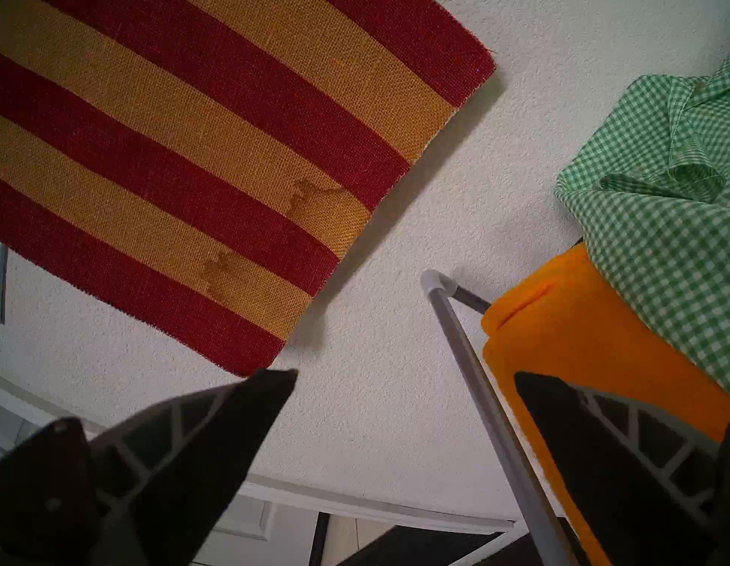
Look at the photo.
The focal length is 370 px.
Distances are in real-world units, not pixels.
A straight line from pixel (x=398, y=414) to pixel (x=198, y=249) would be 31 centimeters long.
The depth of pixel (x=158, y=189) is 27 centimeters.
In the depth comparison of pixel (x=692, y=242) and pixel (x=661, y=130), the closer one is pixel (x=692, y=242).
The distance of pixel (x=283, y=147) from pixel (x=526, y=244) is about 24 centimeters.
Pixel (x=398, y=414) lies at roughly 46 centimeters from the camera.
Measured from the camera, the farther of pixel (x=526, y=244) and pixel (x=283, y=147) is pixel (x=526, y=244).
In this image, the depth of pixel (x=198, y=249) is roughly 30 centimeters.
